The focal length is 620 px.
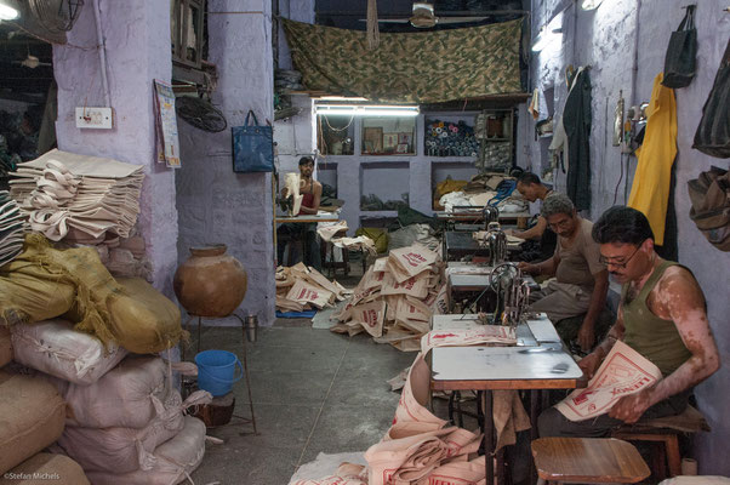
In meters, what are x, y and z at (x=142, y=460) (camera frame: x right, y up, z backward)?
(-1.21, -1.19, -3.36)

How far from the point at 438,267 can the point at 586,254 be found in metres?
2.24

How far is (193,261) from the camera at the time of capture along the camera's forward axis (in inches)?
162

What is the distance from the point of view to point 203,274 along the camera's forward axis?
13.2ft

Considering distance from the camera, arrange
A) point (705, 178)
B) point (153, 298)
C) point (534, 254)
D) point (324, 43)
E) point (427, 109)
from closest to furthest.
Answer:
point (705, 178), point (153, 298), point (534, 254), point (324, 43), point (427, 109)

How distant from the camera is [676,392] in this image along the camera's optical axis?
2.66 m

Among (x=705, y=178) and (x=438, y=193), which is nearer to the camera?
(x=705, y=178)

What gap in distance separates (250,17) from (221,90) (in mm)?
845

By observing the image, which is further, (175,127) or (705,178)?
(175,127)

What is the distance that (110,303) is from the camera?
3.18 meters

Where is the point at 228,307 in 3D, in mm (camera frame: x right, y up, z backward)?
(-918, -436, -4145)

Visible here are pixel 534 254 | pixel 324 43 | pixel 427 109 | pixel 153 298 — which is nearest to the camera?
pixel 153 298

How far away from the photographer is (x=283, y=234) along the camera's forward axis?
9164 mm

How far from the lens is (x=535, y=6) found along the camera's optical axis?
9.88m

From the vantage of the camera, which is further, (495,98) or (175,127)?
(495,98)

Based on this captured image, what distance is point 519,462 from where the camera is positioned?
322 cm

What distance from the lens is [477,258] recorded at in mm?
5703

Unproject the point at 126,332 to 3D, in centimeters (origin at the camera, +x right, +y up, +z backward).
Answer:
(-123, -47, -318)

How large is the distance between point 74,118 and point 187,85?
2642 mm

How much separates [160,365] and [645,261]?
267 cm

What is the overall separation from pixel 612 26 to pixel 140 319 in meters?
4.97

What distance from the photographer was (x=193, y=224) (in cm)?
699

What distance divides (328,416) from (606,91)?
13.2 feet
